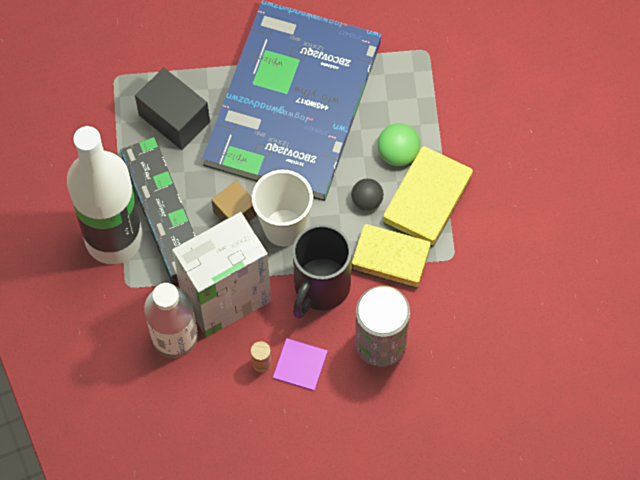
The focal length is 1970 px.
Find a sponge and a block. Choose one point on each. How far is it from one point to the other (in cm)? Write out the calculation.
Sponge: pixel (390, 256), depth ≈ 253.9 cm
Block: pixel (233, 203), depth ≈ 255.4 cm
Difference in the image plane ≈ 21.4 cm
Depth difference = 255.4 - 253.9 = 1.5 cm
Straight-line distance = √(difference in the image plane² + depth difference²) = √(21.4² + 1.5²) = 21.5 cm
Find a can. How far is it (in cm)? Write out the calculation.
Position in the image: (382, 326)
Opposite edges: (356, 325), (408, 327)
Apparent span = √((408 - 356)² + (327 - 325)²) = 52 px
True span ≈ 6.4 cm
Distance = focal length · true span / apparent span = 1970 · 6.4 / 52 = 242.5 cm
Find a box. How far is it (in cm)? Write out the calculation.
Position in the image: (158, 200)
Opposite edges: (146, 218), (181, 204)
Apparent span = √((181 - 146)² + (218 - 204)²) = 38 px
True span ≈ 4.9 cm
Distance = focal length · true span / apparent span = 1970 · 4.9 / 38 = 254.0 cm
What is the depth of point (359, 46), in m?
2.662
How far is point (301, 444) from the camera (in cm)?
247.3
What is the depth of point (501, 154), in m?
2.625
